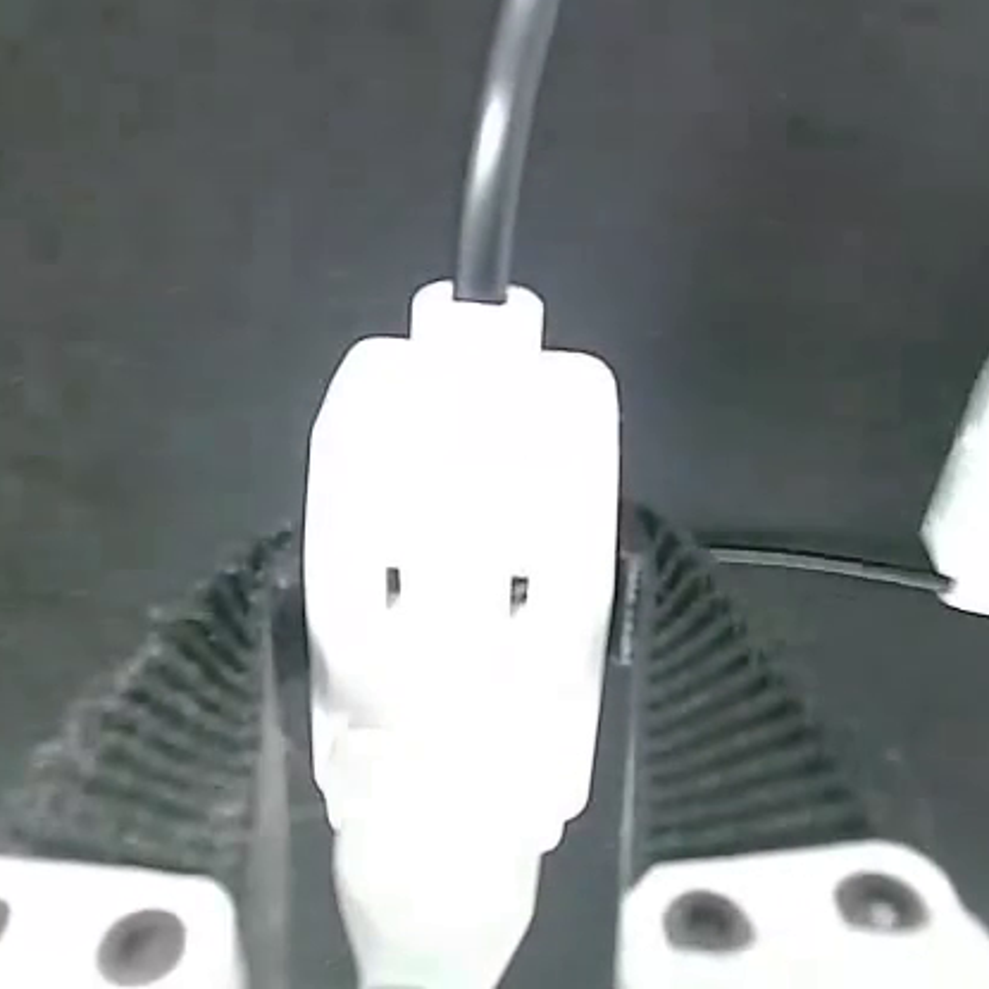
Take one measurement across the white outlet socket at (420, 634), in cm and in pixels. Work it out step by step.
True span ≈ 3.3 cm
Endpoints: (306, 632), (606, 639)
Span in the image = √((606 - 306)² + (639 - 632)²) = 300 px
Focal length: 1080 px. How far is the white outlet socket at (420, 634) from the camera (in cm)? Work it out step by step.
Distance from the camera = focal length × true span / span in the image = 1080 × 3.3 / 300 = 11.9 cm
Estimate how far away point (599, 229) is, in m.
0.189
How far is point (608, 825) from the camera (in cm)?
21.8
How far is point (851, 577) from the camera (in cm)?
20.7
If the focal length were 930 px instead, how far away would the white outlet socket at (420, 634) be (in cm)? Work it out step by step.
Distance from the camera = focal length × true span / span in the image = 930 × 3.3 / 300 = 10.2 cm
